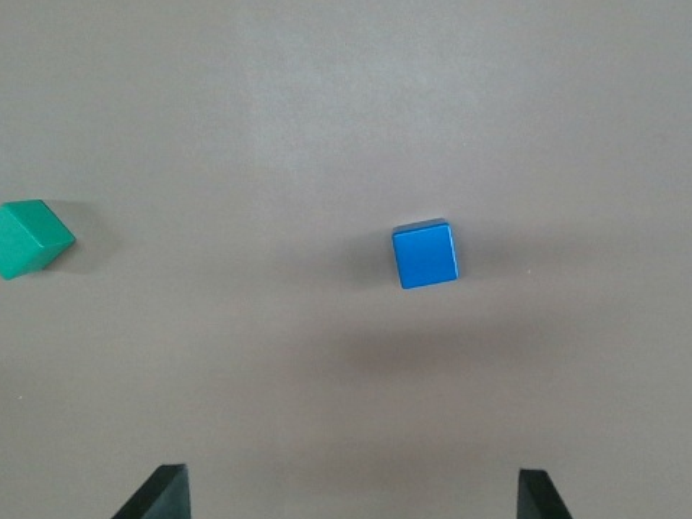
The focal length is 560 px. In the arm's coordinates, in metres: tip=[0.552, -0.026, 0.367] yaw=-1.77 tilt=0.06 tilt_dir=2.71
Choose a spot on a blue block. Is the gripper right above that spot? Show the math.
Blue block: at (425, 249)
Spot straight below the gripper: (385, 270)
Gap right in the picture ≈ 0.035 m
Gap up in the picture ≈ 0.027 m
Picture right, in the arm's axes = (cos(yaw), sin(yaw)) = (cos(-1.77), sin(-1.77)) = (-0.198, -0.980)
Picture up, in the arm's axes = (-sin(yaw), cos(yaw)) = (0.980, -0.198)
Move = gap right × picture right + gap up × picture up = 0.035 × (-0.198, -0.980) + 0.027 × (0.980, -0.198) = (0.020, -0.040) m
Target = tip + move = (0.552, -0.026) + (0.020, -0.040) = (0.572, -0.066) m
Distance to move = √(0.020² + (-0.040)²) = 0.045 m
Lined up (within 0.02 m)? 0.045 ≥ 0.02, so no
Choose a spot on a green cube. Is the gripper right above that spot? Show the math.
Green cube: at (20, 237)
Spot straight below the gripper: (385, 270)
Gap right in the picture ≈ -0.310 m
Gap up in the picture ≈ 0.039 m
Picture right, in the arm's axes = (cos(yaw), sin(yaw)) = (cos(-1.77), sin(-1.77)) = (-0.198, -0.980)
Picture up, in the arm's axes = (-sin(yaw), cos(yaw)) = (0.980, -0.198)
Move = gap right × picture right + gap up × picture up = -0.310 × (-0.198, -0.980) + 0.039 × (0.980, -0.198) = (0.100, 0.296) m
Target = tip + move = (0.552, -0.026) + (0.100, 0.296) = (0.652, 0.270) m
Distance to move = √(0.100² + 0.296²) = 0.312 m
Lined up (within 0.02 m)? 0.312 ≥ 0.02, so no
